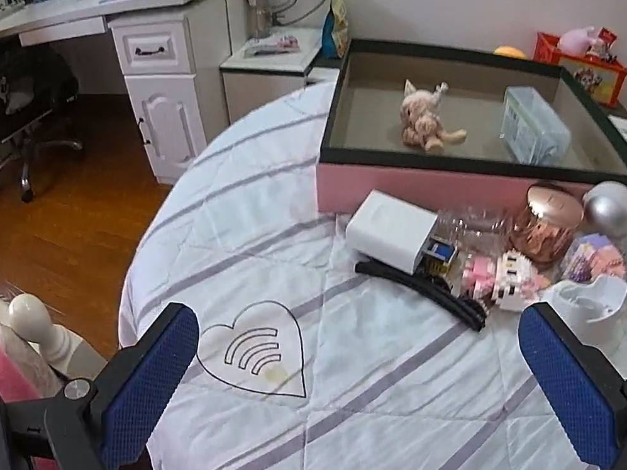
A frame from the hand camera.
Taking the white adapter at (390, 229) as the fixed target, in which direction, right or left, must the silver ball travel within the frame? left
Hey, can you tell me if the white adapter is narrower than 3 cm? no
